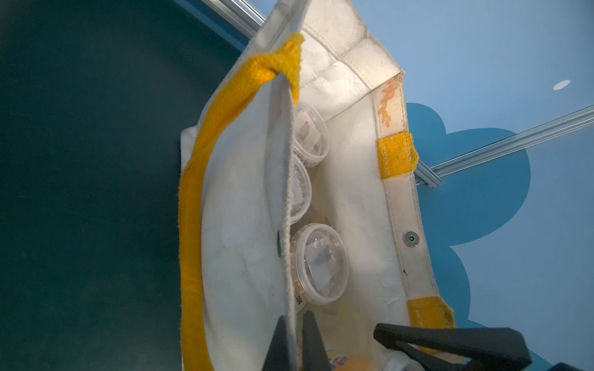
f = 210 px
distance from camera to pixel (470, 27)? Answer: about 40.3 cm
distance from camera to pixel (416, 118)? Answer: about 61.9 cm
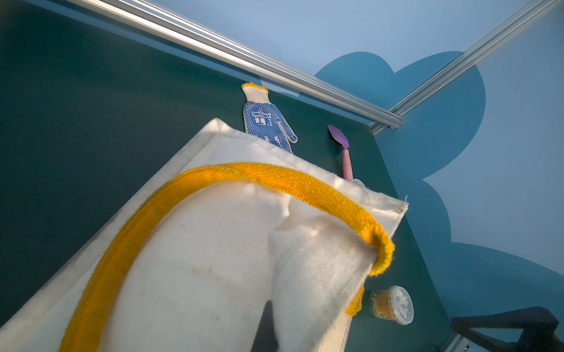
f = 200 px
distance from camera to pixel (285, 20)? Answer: about 41.4 cm
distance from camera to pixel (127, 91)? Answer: about 31.8 cm
